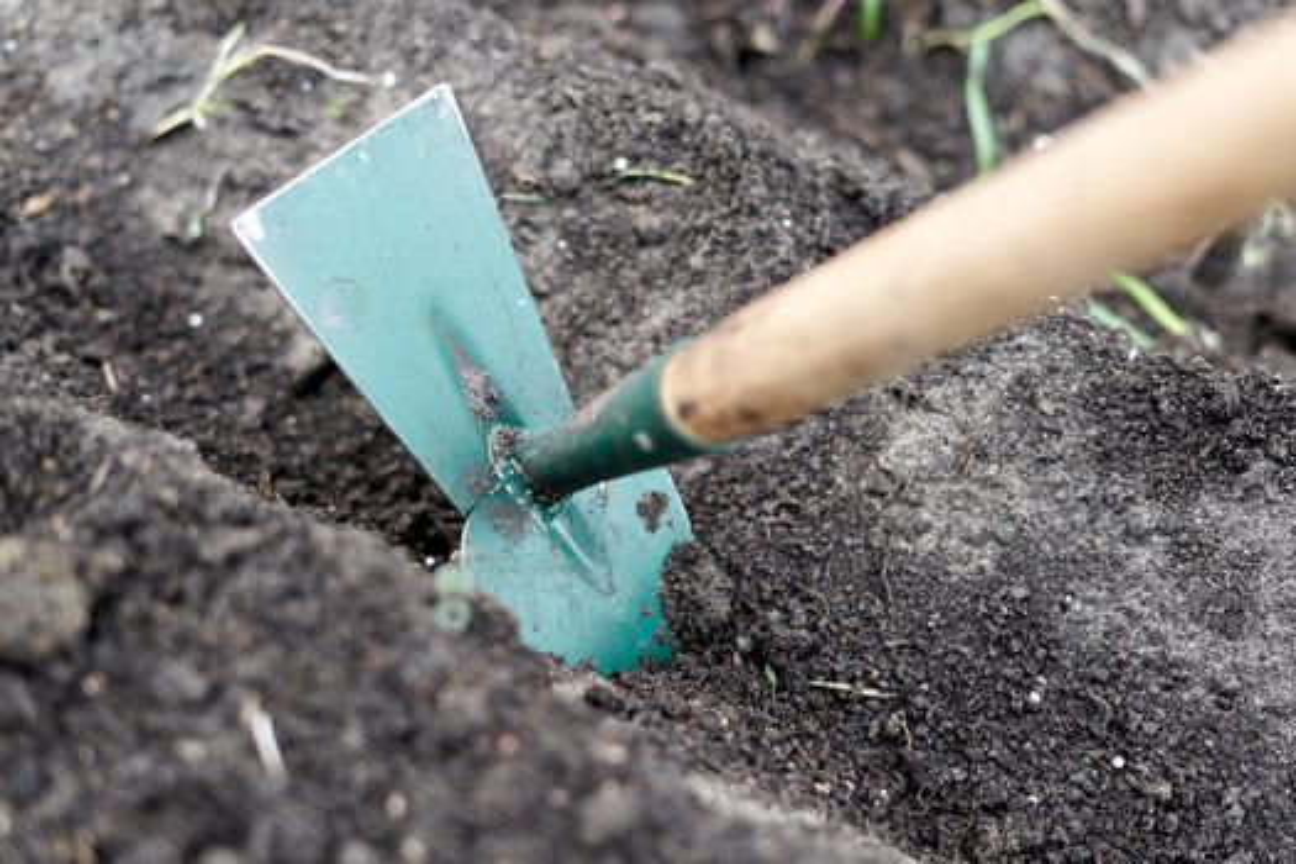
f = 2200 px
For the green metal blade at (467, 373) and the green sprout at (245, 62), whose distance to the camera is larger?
green sprout
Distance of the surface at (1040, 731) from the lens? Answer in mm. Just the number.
708
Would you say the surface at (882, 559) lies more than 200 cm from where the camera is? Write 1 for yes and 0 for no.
0
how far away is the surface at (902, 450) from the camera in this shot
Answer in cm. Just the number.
75.3
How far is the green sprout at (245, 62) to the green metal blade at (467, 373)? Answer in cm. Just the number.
19.9
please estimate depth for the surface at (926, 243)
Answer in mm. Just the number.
564
